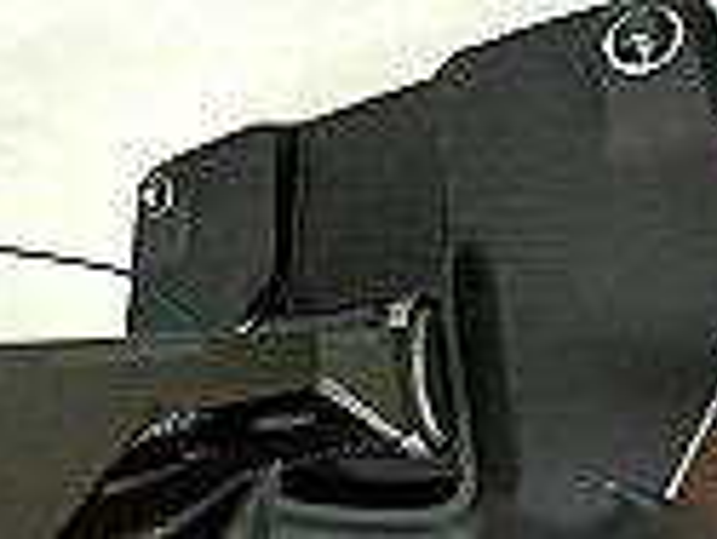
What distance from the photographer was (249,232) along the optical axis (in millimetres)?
564

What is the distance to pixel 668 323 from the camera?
1.189 ft

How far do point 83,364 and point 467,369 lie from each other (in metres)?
0.289

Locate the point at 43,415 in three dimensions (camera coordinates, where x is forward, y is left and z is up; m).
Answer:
(0.176, 0.107, -0.050)

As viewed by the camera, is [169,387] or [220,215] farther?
[220,215]

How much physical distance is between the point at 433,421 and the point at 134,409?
0.219 metres

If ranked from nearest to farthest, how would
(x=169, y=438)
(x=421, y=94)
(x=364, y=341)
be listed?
1. (x=169, y=438)
2. (x=364, y=341)
3. (x=421, y=94)

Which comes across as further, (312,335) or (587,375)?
(587,375)

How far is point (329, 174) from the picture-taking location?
57.7 cm

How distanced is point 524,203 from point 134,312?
46.6cm

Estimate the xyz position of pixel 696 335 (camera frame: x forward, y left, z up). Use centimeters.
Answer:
(35.3, -23.1, -4.5)

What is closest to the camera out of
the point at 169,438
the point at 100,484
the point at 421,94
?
the point at 100,484

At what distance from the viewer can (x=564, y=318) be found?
390mm

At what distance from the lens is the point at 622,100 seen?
404 mm

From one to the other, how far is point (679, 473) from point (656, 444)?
2.1 cm

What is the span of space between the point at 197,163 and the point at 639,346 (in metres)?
0.506

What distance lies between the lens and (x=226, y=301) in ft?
1.832

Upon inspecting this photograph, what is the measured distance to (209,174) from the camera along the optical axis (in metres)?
0.614

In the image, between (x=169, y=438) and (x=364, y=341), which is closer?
(x=169, y=438)

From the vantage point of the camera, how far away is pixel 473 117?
1.486 ft

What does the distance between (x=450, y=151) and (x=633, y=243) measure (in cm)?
16.6

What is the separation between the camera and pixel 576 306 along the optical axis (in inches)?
15.31

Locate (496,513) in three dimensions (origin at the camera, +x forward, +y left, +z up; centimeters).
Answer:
(38.3, -10.2, -18.1)
